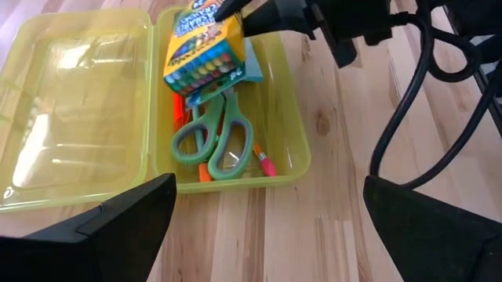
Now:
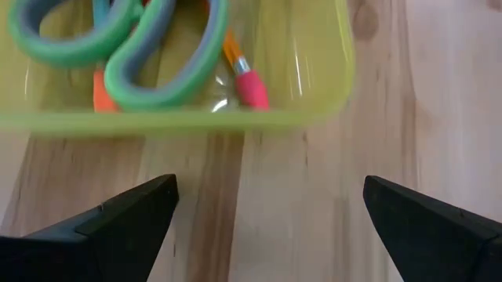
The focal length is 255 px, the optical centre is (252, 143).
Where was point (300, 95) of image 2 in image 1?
[291, 167]
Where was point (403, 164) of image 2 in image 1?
[350, 198]
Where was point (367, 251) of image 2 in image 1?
[334, 245]
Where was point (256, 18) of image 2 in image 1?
[266, 131]
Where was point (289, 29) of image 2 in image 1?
[282, 134]
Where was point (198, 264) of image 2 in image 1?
[249, 251]
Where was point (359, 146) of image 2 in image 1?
[325, 190]
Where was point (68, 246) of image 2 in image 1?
on the gripper
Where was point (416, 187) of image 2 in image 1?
[359, 211]
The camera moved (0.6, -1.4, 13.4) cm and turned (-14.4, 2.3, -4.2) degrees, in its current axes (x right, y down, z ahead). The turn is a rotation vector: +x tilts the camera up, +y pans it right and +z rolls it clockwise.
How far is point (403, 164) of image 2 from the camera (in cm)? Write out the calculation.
Same point in image 1: (350, 198)
Lens distortion: small
Without the rotation = (350, 198) rotated by (14.4, -2.3, 4.2) degrees = (334, 139)
Shift in x = 334 − 403 = -69 px
Pixels from centre = 334 − 252 = 82 px
Depth = (focal length × move right − pixels from centre × move ahead) ÷ shift = (255 × 0.6 − 82 × 13.4) ÷ (-69) = (153 − 1098.8) ÷ (-69) = -945.8 ÷ (-69) = 13.7 cm
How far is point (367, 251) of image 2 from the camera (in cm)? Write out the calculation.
Same point in image 1: (334, 245)
Lens distortion: small
Without the rotation = (334, 245) rotated by (14.4, -2.3, 4.2) degrees = (313, 180)
Shift in y = 180 − 251 = -71 px
Pixels from centre = 180 − 143 = 37 px
Depth = (focal length × move down − pixels from centre × move ahead) ÷ shift = (255 × (-1.4) − 37 × 13.4) ÷ (-71) = (-357 − 495.8) ÷ (-71) = -852.8 ÷ (-71) = 12.0 cm
